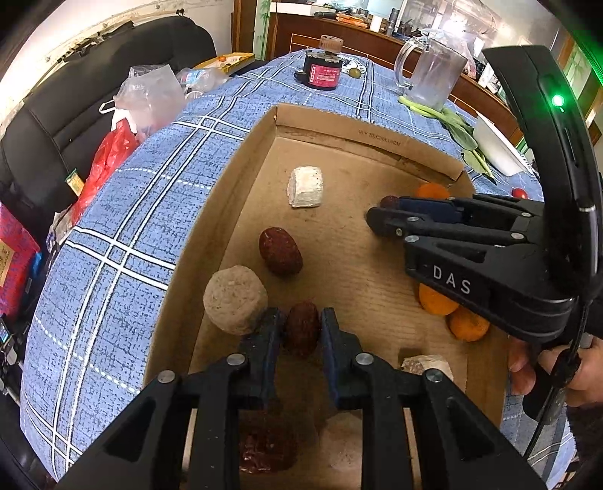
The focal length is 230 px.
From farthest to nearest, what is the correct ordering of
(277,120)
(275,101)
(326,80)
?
(326,80) → (275,101) → (277,120)

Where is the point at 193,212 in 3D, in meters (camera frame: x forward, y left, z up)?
(0.157, 0.080, 0.031)

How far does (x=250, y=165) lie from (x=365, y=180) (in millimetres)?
102

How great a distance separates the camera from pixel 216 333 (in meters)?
0.12

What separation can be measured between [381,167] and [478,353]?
190mm

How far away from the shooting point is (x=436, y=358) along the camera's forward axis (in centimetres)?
10.5

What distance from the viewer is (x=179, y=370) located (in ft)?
0.33

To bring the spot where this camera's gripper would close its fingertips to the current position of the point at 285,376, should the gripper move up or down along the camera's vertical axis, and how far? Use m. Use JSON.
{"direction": "down", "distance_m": 0.033}

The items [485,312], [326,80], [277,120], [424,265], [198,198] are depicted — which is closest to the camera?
[485,312]

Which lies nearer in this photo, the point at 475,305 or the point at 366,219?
the point at 475,305

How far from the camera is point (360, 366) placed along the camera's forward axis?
71mm

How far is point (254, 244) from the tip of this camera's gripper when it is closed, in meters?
0.06

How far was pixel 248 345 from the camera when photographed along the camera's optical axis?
0.09 meters

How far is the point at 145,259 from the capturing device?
133 mm

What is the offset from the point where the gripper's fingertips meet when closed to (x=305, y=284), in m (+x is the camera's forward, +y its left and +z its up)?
(0.012, -0.004, 0.016)

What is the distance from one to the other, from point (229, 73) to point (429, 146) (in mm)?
946

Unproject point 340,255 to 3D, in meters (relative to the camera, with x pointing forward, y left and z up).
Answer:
(0.156, -0.027, -0.001)

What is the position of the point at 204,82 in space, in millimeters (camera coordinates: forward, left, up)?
(609, 346, 613)

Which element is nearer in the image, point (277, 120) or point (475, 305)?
point (475, 305)

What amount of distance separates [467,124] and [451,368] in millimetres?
477

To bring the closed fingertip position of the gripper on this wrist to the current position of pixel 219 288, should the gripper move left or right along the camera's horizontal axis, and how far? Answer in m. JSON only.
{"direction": "left", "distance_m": 0.038}

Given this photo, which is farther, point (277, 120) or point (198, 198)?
point (277, 120)

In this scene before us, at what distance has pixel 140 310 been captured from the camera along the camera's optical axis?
0.12m

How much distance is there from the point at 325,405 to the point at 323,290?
7.0 centimetres

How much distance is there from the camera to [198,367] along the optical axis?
111mm

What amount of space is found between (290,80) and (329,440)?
0.42m

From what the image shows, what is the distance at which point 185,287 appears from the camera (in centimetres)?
10.8
